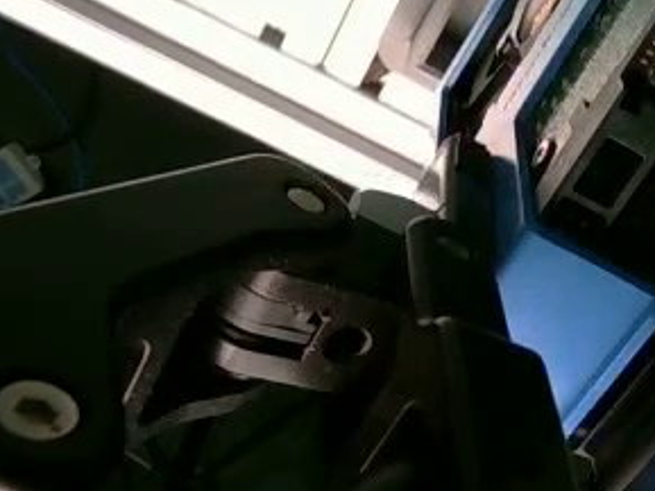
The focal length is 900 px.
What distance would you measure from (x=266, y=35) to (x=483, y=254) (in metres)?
0.24

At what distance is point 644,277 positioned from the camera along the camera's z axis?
0.399 feet

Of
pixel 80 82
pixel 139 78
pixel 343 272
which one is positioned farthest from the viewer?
pixel 80 82

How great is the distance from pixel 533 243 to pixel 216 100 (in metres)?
0.25

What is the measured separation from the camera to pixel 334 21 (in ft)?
1.09

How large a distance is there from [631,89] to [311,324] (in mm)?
54

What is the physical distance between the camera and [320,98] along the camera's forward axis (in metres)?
0.35

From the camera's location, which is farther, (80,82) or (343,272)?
(80,82)

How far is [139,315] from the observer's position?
0.298 ft

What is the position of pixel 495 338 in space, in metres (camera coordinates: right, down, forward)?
(0.018, 0.010, 0.096)

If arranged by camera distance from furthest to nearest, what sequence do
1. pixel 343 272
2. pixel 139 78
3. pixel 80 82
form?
pixel 80 82
pixel 139 78
pixel 343 272

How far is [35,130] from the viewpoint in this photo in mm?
1294

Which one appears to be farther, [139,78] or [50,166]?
[50,166]

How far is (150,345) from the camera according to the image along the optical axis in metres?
0.10

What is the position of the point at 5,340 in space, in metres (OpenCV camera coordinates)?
(-0.026, 0.008, 0.077)

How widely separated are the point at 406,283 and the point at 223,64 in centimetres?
25.3

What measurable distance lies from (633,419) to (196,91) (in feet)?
0.84

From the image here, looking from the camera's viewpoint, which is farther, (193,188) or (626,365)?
(626,365)

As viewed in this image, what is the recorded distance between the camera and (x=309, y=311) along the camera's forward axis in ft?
0.35

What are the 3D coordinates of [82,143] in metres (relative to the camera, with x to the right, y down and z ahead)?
(-0.327, -0.137, 1.293)

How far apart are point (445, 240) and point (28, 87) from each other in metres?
1.24

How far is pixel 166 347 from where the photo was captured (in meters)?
0.10

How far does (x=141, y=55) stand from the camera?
347 mm
